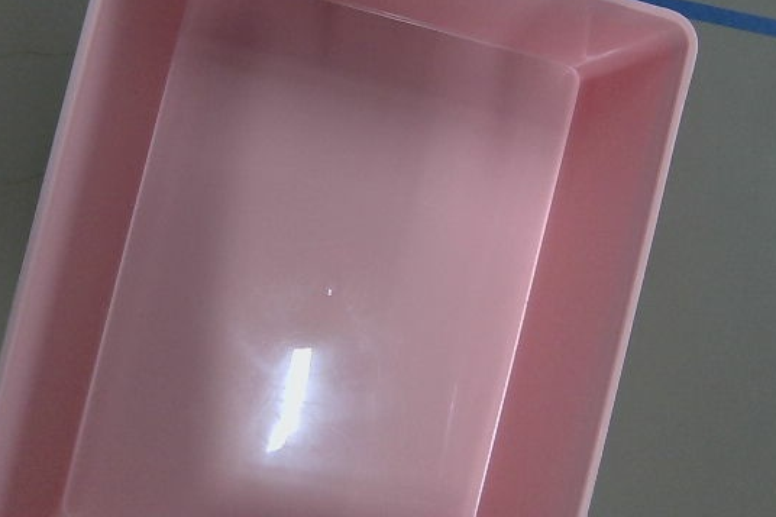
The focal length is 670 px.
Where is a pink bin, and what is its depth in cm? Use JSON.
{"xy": [335, 262], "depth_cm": 37.3}
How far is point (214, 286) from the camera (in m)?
0.365
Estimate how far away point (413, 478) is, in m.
0.379
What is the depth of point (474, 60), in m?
0.380
